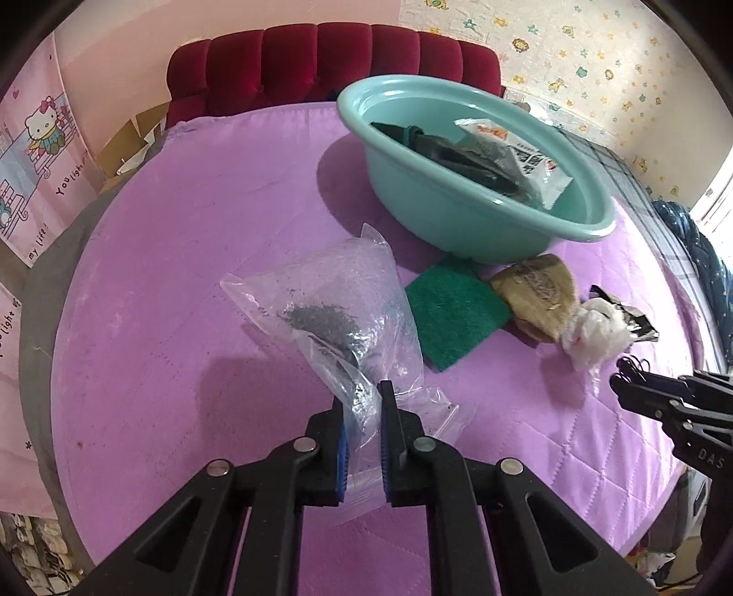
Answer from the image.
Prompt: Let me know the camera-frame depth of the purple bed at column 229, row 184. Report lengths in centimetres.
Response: Depth: 24.2 cm.

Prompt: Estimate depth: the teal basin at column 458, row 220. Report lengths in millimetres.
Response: I'd say 172 mm.

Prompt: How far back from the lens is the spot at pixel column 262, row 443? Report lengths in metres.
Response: 0.149 m from the camera.

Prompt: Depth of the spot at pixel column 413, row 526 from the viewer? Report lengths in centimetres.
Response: The spot at pixel column 413, row 526 sits about 13.7 cm away.

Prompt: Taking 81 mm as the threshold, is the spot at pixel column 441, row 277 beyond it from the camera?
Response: yes

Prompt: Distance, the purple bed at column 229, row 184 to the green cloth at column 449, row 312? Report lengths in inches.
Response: 9.5 in or so.

